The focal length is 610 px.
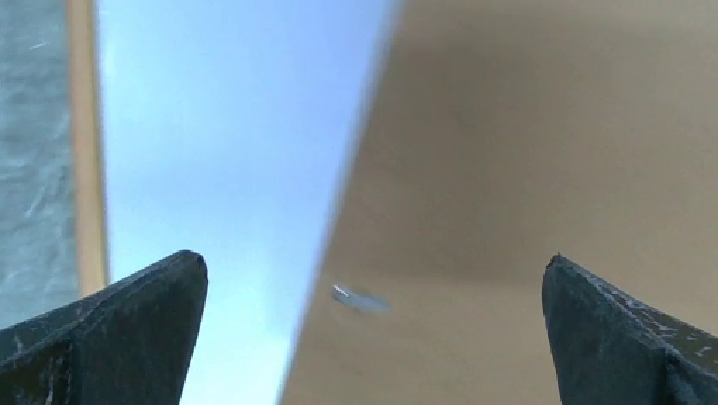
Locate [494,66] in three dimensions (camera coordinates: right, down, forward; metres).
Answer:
(0.048, -0.048, 0.210)

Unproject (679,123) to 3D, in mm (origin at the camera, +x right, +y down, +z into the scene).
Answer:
(115, -28, 209)

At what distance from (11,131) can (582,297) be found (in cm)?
40.1

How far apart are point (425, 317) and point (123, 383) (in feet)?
0.520

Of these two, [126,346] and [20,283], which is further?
[20,283]

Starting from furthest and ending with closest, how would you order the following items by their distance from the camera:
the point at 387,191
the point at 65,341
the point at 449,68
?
the point at 387,191, the point at 449,68, the point at 65,341

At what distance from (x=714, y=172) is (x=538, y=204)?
64 millimetres

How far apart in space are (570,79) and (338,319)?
13.6cm

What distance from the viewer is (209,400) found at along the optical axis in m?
0.425

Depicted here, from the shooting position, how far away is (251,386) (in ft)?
1.417

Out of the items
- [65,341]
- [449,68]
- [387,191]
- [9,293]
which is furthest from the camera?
[9,293]

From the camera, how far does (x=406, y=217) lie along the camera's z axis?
0.235 meters

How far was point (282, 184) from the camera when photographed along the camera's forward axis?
0.444 meters

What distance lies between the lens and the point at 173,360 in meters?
0.133

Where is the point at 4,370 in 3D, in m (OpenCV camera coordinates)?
(-0.045, 0.021, 0.079)

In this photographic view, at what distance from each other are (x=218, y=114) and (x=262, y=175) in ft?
0.172

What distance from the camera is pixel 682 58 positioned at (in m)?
0.203

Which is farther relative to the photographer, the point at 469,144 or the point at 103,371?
the point at 469,144

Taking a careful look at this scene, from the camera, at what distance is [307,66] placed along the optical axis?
454 millimetres

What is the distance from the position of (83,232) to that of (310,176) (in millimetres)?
156

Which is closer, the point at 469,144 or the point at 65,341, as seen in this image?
the point at 65,341

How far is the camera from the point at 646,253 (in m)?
0.223

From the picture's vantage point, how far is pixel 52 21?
41.6cm
